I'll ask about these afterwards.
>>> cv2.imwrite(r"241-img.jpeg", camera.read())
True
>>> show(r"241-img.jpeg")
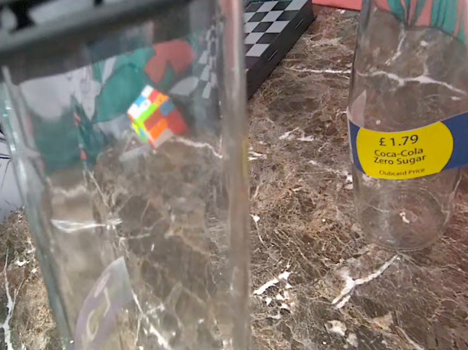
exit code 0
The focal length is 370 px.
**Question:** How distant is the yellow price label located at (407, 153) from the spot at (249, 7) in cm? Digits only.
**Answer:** 50.2

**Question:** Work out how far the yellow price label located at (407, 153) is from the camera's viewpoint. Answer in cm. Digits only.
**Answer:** 27.4

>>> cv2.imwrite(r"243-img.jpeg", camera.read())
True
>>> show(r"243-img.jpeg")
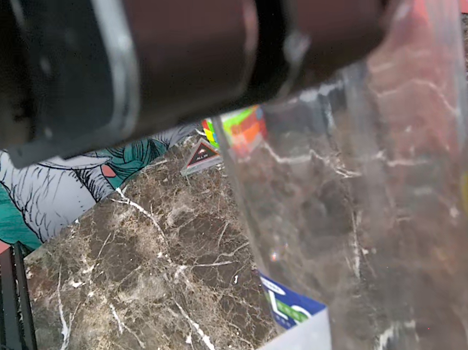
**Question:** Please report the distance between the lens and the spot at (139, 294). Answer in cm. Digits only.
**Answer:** 41.7

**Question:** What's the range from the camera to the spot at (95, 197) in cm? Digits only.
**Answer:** 63.0

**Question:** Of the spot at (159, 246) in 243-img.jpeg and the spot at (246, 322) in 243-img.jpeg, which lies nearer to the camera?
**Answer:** spot at (246, 322) in 243-img.jpeg

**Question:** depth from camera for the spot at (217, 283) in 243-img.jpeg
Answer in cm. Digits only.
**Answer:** 39.8

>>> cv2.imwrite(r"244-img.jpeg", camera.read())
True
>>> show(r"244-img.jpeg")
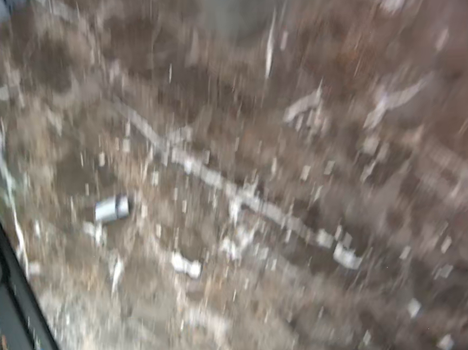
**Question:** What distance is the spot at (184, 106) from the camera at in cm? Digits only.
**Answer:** 40.6

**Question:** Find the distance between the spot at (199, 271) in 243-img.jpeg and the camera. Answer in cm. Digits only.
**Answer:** 41.6

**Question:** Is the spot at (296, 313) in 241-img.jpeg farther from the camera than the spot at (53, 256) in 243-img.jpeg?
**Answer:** Nope

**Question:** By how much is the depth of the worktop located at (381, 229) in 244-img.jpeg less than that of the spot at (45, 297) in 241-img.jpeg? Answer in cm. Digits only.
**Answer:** 10.6

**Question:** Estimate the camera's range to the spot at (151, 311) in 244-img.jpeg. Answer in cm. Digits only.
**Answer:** 30.8

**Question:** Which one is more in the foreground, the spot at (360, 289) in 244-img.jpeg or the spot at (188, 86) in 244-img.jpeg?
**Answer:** spot at (360, 289) in 244-img.jpeg

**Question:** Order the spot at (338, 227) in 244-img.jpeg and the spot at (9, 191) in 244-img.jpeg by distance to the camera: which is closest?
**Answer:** spot at (338, 227) in 244-img.jpeg

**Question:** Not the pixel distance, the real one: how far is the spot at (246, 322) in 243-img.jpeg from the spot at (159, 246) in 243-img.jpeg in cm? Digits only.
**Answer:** 16.3

